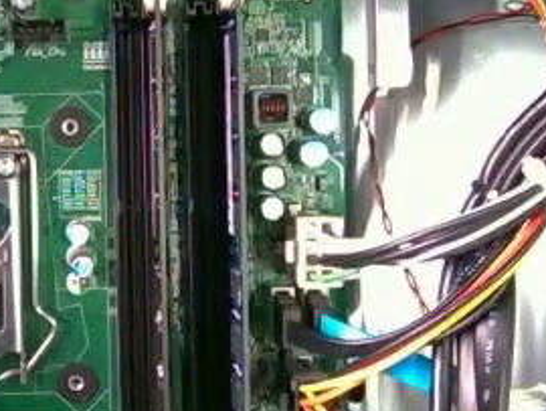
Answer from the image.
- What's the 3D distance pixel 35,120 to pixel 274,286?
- 0.085 m
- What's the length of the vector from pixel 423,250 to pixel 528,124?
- 0.039 m
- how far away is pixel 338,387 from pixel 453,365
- 0.028 m
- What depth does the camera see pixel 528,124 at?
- 0.202 m
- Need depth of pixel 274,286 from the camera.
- 0.240 m
